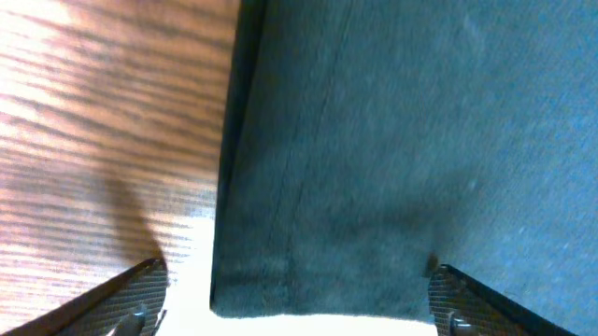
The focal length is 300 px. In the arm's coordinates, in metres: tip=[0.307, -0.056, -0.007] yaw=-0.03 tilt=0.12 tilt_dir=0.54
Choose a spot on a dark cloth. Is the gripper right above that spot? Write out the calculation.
Dark cloth: pixel (414, 152)
Where the gripper would land: (294, 260)
Gap right in the picture ~ 0.035 m
Gap up in the picture ~ 0.038 m
Picture right, in the arm's axes = (cos(yaw), sin(yaw)) = (cos(-0.03), sin(-0.03)) = (1.000, -0.030)
Picture up, in the arm's axes = (-sin(yaw), cos(yaw)) = (0.030, 1.000)
Move = gap right * picture right + gap up * picture up = 0.035 * (1.000, -0.030) + 0.038 * (0.030, 1.000) = (0.036, 0.037) m
New position = tip + move = (0.307, -0.056) + (0.036, 0.037) = (0.343, -0.019) m
Distance to move = sqrt(0.036**2 + 0.037**2) = 0.052 m
Lined up (within 0.02 m)? 0.052 >= 0.02, so no
